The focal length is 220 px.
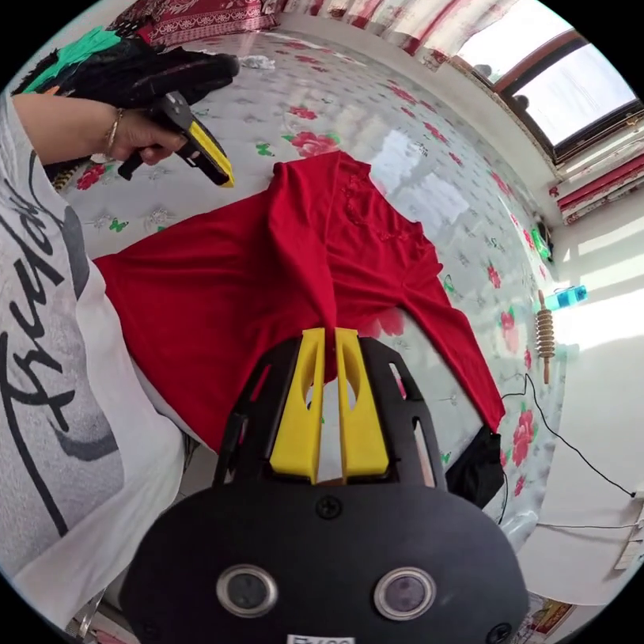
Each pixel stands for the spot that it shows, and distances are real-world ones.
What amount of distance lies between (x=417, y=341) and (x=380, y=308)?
5.19 inches

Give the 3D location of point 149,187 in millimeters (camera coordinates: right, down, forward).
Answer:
(-402, -327, 373)

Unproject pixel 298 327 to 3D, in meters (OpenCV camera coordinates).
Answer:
(-0.044, 0.011, 0.415)

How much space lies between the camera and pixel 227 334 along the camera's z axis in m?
0.373

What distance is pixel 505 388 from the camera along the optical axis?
2.113ft

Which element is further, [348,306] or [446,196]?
[446,196]

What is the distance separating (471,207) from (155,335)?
1.242m

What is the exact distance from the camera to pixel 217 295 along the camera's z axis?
0.380 meters

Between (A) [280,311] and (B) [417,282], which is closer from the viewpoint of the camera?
(A) [280,311]

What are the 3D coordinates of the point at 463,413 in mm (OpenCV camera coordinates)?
(417, 261, 540)

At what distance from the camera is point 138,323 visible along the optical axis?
0.313 meters

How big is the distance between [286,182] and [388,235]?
0.299m

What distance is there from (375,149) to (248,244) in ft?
2.122

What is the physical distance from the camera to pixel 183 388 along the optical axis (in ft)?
1.062

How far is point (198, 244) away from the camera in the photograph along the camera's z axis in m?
0.385

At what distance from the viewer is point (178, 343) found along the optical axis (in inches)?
13.17

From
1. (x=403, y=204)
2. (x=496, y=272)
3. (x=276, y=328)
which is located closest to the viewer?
(x=276, y=328)

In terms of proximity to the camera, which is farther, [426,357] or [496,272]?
[496,272]

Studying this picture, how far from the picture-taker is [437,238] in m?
0.653

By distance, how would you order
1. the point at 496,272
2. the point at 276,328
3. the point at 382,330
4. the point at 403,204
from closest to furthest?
the point at 276,328, the point at 382,330, the point at 403,204, the point at 496,272

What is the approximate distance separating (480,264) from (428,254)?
34.4 cm

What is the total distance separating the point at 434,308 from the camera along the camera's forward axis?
1.807 feet

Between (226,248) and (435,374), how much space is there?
1.878 feet
